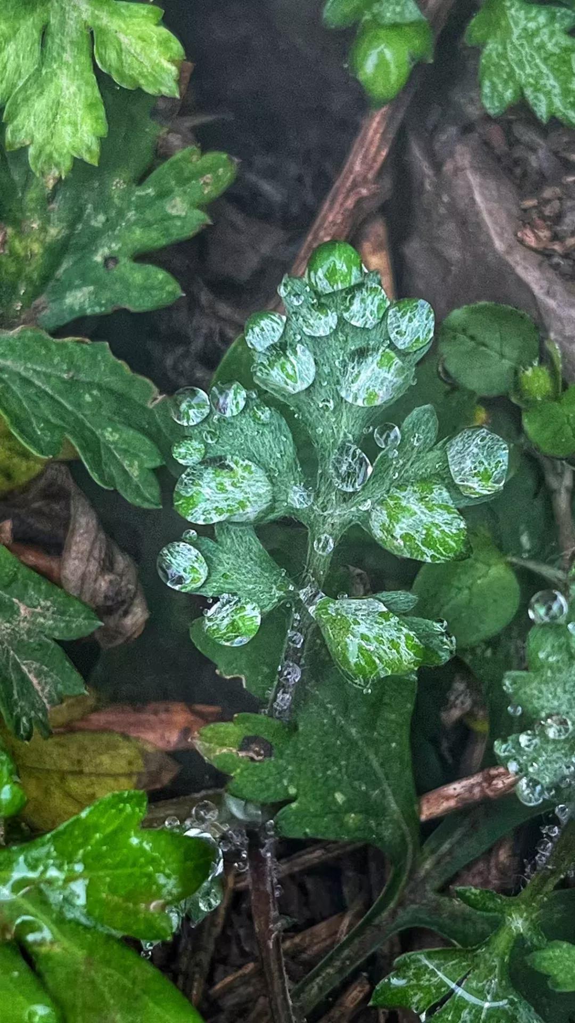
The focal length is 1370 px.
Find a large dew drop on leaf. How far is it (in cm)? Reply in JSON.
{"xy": [419, 523], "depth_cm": 10.5}
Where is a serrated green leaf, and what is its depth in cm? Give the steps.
Pixel: (329, 762)
Edge pixels: (203, 729), (411, 785)
Size in the image = sqrt((411 - 203)^2 + (785 - 729)^2) = 215 px
Physical size ≈ 1.8 cm
Distance from the camera = focal length * physical size / size in the image = 1370 * 1.8 / 215 = 11.5 cm
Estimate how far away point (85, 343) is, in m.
0.118
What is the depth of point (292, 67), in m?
0.118
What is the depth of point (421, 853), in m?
0.115
